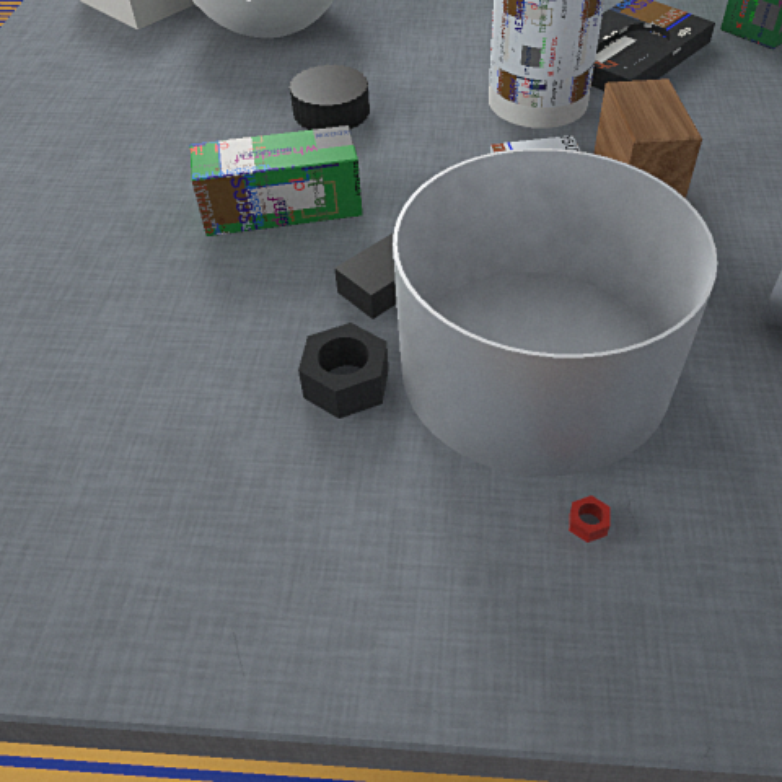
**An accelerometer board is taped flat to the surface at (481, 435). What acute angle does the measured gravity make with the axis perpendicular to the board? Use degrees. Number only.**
89

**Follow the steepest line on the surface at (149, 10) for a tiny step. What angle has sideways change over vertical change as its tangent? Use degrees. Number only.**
0

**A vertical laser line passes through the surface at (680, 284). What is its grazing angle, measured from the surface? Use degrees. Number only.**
1

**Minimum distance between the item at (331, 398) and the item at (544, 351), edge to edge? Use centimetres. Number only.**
0.6

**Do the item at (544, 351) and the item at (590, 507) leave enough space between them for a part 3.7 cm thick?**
No.

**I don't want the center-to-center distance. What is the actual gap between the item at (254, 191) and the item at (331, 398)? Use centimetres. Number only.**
10.7

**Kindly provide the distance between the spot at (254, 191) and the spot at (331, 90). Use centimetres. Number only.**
12.3

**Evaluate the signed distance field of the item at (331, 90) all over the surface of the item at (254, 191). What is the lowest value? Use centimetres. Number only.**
5.6

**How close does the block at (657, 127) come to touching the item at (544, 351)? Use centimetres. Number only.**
6.4

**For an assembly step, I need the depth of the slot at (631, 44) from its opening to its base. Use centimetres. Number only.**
0.5

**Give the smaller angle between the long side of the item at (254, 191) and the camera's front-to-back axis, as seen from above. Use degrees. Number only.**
82

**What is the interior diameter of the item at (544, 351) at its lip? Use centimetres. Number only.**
13.3

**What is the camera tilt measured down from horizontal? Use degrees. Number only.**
50

